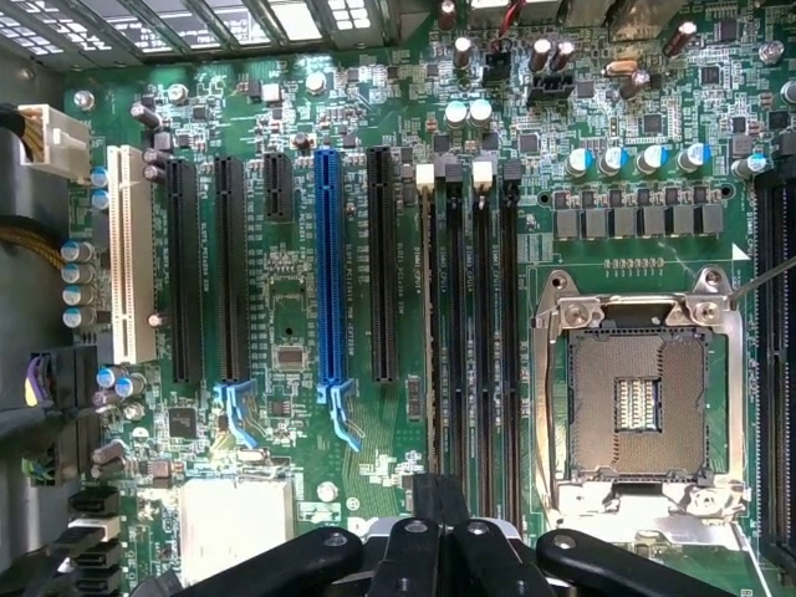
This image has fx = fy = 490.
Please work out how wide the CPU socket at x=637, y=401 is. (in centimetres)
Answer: approx. 8 centimetres
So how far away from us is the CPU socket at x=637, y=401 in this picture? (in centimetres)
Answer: approx. 19 centimetres
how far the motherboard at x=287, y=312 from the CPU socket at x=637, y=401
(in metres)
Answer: approx. 0.14 metres
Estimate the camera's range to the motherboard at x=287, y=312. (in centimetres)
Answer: approx. 20 centimetres
